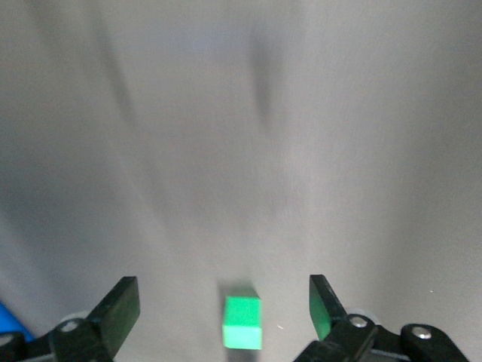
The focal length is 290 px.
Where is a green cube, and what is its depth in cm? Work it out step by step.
Pixel: (242, 326)
Endpoints: (224, 323), (260, 323)
Size in pixels = 260 - 224 = 36 px
Actual size ≈ 3.7 cm
Distance = focal length × actual size / size in pixels = 290 × 3.7 / 36 = 29.8 cm
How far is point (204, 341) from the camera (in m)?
0.361
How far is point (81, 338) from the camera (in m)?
0.097
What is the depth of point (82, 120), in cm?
22.0
